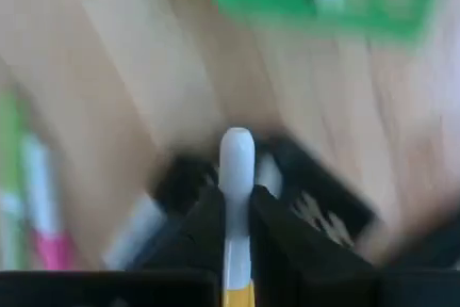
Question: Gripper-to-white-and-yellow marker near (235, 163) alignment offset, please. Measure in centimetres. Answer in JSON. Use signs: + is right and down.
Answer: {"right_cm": -0.2, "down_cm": -1.5}

